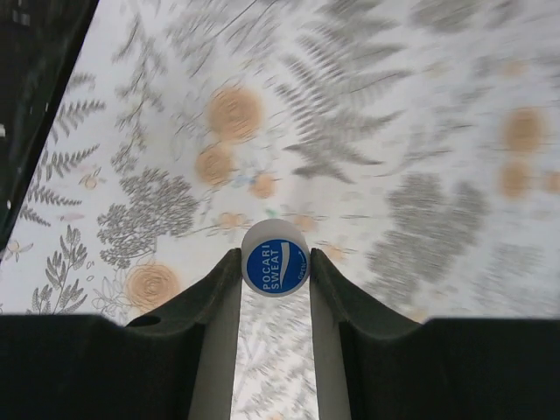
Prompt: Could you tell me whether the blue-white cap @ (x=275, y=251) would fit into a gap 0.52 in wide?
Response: Nope

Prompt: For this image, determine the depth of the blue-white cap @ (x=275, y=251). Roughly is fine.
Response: 5 in

